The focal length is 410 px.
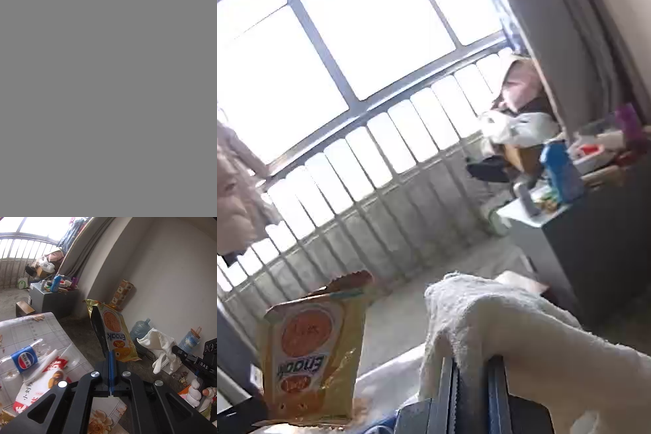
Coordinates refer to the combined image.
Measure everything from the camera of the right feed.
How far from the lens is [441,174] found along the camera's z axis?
250.4 cm

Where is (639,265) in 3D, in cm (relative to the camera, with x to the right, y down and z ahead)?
(65.9, 14.1, 118.6)

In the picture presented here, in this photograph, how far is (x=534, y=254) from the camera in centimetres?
127.7

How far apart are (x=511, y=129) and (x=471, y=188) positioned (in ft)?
2.82

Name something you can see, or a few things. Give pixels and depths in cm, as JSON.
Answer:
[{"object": "cloth", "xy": [533, 354], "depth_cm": 11.6}]

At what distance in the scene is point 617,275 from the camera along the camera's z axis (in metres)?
1.17

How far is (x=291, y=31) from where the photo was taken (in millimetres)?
2322

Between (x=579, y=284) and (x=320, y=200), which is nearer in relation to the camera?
(x=579, y=284)

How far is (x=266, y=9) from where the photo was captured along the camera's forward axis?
7.412ft

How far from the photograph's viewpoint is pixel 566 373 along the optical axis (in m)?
0.11

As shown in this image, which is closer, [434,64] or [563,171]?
[563,171]

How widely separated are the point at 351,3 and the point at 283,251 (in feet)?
5.41

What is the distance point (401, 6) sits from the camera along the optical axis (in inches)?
94.09

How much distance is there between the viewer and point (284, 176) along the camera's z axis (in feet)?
7.82

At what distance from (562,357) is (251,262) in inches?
105.67

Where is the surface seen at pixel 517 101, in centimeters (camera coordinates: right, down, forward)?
(34.8, -50.9, 169.9)

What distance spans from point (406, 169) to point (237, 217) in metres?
1.06

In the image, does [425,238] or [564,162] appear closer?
[564,162]
